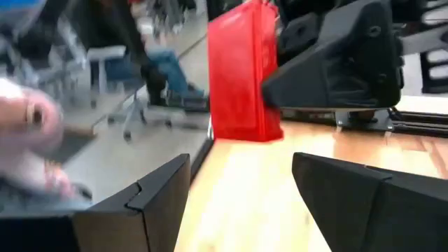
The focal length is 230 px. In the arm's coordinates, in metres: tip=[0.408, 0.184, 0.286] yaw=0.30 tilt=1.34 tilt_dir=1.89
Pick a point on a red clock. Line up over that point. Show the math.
Red clock: at (243, 73)
Going straight down, the gripper lands at: (245, 164)
Error right in the picture ≈ 0.003 m
Error up in the picture ≈ 0.017 m
Picture right, in the arm's axes = (cos(yaw), sin(yaw)) = (cos(0.30), sin(0.30)) = (0.955, 0.296)
Picture up, in the arm's axes = (-sin(yaw), cos(yaw)) = (-0.296, 0.955)
Move = error right × picture right + error up × picture up = 0.003 × (0.955, 0.296) + 0.017 × (-0.296, 0.955) = (-0.002, 0.017) m
Target = tip + move = (0.408, 0.184) + (-0.002, 0.017) = (0.406, 0.201) m
Length of the move = √((-0.002)² + 0.017²) = 0.017 m
Lined up before moving (within 0.02 m)? 0.017 < 0.02, so yes
